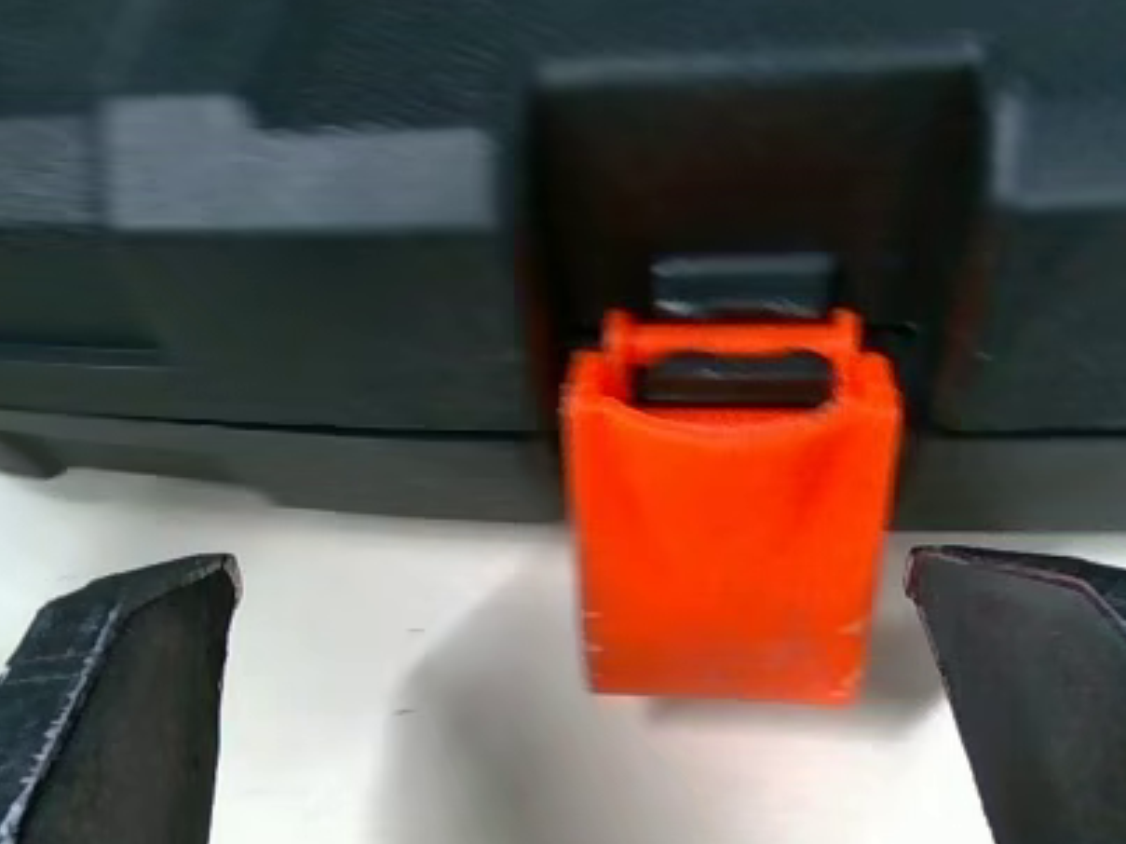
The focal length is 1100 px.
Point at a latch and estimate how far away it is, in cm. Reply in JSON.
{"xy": [730, 537], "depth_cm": 10.1}
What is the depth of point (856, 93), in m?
0.09
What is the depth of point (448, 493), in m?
0.13
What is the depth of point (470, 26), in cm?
9.6
